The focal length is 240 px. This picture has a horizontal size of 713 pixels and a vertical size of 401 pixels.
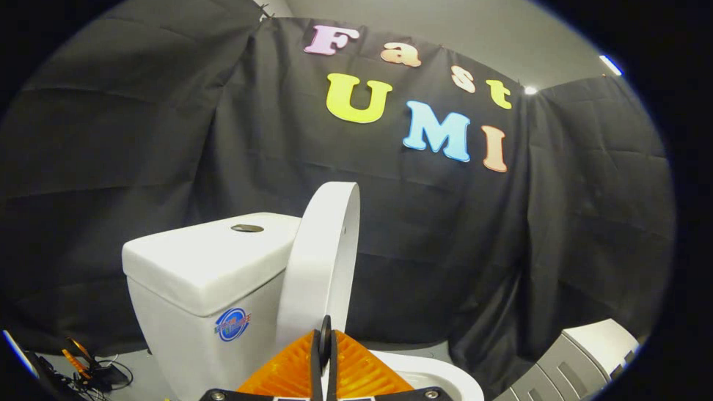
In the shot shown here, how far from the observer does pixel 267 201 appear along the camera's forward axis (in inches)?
38.97

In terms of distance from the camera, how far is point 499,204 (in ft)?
3.758

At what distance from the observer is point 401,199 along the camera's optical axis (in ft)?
3.540

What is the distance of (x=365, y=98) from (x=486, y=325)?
1489mm

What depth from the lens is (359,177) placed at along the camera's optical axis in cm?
106.6

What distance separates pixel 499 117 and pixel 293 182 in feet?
4.265

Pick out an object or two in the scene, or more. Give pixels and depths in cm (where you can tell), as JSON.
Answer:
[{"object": "round flush button", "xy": [247, 228]}, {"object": "white toilet lid", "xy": [323, 254]}, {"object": "tank", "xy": [198, 276], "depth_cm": 13.1}, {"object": "round sticker", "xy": [232, 324], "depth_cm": 15.7}]

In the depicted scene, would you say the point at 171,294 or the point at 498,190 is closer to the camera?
the point at 171,294

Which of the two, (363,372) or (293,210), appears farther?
(293,210)

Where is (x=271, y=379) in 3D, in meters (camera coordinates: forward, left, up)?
(0.071, 0.035, -0.088)

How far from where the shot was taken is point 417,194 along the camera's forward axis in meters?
1.092

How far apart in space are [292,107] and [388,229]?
784mm

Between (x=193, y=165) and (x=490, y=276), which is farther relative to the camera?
(x=490, y=276)

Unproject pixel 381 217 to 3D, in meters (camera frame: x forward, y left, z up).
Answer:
(1.058, -0.109, -0.083)

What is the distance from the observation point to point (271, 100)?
1013 millimetres

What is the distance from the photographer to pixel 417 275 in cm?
106.2

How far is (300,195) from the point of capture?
1.023 metres

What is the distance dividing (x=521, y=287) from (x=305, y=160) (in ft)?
4.129
